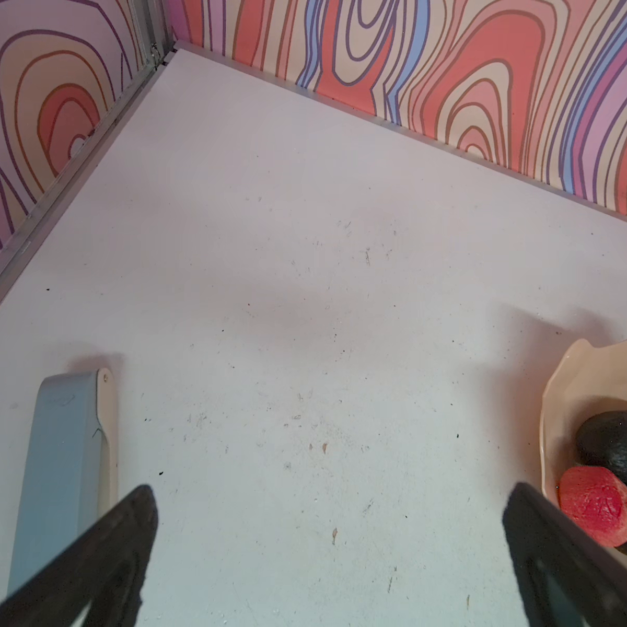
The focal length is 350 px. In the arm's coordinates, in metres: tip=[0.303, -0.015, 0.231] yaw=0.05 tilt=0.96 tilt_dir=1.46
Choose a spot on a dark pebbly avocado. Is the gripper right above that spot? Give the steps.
Dark pebbly avocado: pixel (623, 440)
Where the gripper would land: (262, 504)
Error right in the image ≈ 0.318 m
Error up in the image ≈ 0.045 m
Image right, in the arm's axes = (cos(yaw), sin(yaw)) = (cos(0.05), sin(0.05)) = (0.999, 0.050)
Image up, in the arm's axes = (-sin(yaw), cos(yaw)) = (-0.050, 0.999)
Move = error right × image right + error up × image up = 0.318 × (0.999, 0.050) + 0.045 × (-0.050, 0.999) = (0.315, 0.061) m
Goal = tip + move = (0.303, -0.015) + (0.315, 0.061) = (0.618, 0.046) m
Distance to move = √(0.315² + 0.061²) = 0.321 m
Lined up (within 0.02 m)? 0.321 ≥ 0.02, so no
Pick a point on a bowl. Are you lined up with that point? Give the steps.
Bowl: pixel (619, 375)
Where the gripper would land: (262, 504)
Error right in the image ≈ 0.363 m
Error up in the image ≈ 0.110 m
Image right, in the arm's axes = (cos(yaw), sin(yaw)) = (cos(0.05), sin(0.05)) = (0.999, 0.050)
Image up, in the arm's axes = (-sin(yaw), cos(yaw)) = (-0.050, 0.999)
Move = error right × image right + error up × image up = 0.363 × (0.999, 0.050) + 0.110 × (-0.050, 0.999) = (0.357, 0.128) m
Goal = tip + move = (0.303, -0.015) + (0.357, 0.128) = (0.660, 0.113) m
Distance to move = √(0.357² + 0.128²) = 0.379 m
Lined up (within 0.02 m)? 0.379 ≥ 0.02, so no
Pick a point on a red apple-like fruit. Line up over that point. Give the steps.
Red apple-like fruit: pixel (594, 497)
Where the gripper would land: (262, 504)
Error right in the image ≈ 0.271 m
Error up in the image ≈ 0.002 m
Image right, in the arm's axes = (cos(yaw), sin(yaw)) = (cos(0.05), sin(0.05)) = (0.999, 0.050)
Image up, in the arm's axes = (-sin(yaw), cos(yaw)) = (-0.050, 0.999)
Move = error right × image right + error up × image up = 0.271 × (0.999, 0.050) + 0.002 × (-0.050, 0.999) = (0.271, 0.016) m
Goal = tip + move = (0.303, -0.015) + (0.271, 0.016) = (0.574, 0.001) m
Distance to move = √(0.271² + 0.016²) = 0.271 m
Already lined up (within 0.02 m)? 0.271 ≥ 0.02, so no
